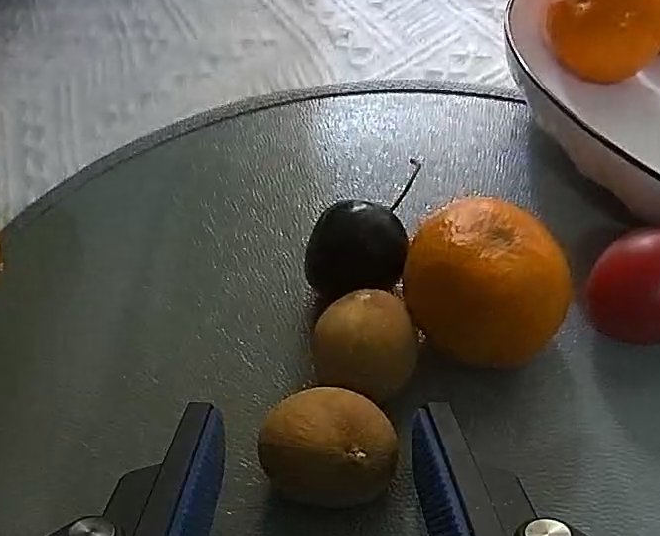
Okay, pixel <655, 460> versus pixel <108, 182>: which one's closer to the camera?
Pixel <655, 460>.
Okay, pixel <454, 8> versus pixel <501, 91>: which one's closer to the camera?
Pixel <501, 91>.
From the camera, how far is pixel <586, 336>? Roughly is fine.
6 inches.
